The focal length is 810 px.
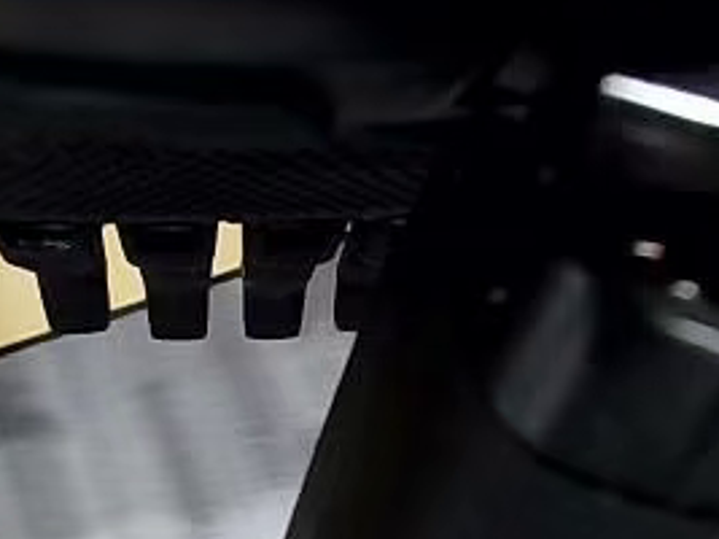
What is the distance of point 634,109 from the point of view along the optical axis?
57 millimetres

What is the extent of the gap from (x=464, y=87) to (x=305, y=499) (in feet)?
0.12

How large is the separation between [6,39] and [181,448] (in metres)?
0.68

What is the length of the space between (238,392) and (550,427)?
0.70m

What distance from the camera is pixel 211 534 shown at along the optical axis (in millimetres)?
669

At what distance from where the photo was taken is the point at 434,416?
0.195 feet

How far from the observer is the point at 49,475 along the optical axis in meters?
0.68

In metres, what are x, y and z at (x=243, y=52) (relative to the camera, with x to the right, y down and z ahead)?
(-0.008, -0.014, 0.057)

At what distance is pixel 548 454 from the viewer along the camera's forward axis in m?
0.06

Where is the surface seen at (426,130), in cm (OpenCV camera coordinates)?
(0.5, -1.0, 6.7)

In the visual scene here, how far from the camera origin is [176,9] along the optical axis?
5.4cm

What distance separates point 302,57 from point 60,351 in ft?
2.40

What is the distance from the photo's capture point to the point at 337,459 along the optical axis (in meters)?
0.07

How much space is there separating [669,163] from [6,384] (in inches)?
29.33

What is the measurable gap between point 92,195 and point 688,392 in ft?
0.18

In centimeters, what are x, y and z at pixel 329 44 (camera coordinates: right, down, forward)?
(-0.2, -1.4, 5.7)

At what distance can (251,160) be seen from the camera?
0.07 metres

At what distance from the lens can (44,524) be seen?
2.152 ft
